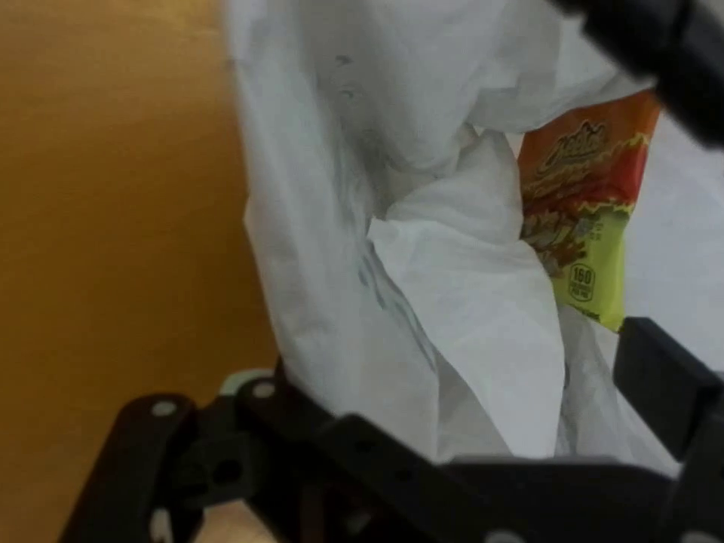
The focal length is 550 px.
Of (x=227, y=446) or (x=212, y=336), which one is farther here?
(x=212, y=336)

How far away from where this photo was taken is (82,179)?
0.575ft

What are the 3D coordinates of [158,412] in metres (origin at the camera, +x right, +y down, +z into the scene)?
(-0.038, 0.027, 0.104)

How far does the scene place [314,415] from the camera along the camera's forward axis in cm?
10.3

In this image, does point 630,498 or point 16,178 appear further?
point 16,178

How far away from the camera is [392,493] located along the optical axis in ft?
0.261

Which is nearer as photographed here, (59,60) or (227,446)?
(227,446)

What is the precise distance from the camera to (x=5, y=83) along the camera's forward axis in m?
0.156

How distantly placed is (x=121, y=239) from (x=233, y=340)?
0.216 ft

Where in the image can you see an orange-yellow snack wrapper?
[585, 211]

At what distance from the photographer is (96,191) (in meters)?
0.179

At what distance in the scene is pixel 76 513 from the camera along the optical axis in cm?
8.2

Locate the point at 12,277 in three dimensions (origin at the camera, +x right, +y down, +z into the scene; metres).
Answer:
(-0.097, 0.002, 0.153)

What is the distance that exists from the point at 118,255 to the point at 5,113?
0.052 metres

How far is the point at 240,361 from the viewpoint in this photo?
234 millimetres

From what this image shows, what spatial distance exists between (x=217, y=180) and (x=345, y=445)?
16.6 cm

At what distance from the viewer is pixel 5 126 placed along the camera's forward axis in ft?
0.509
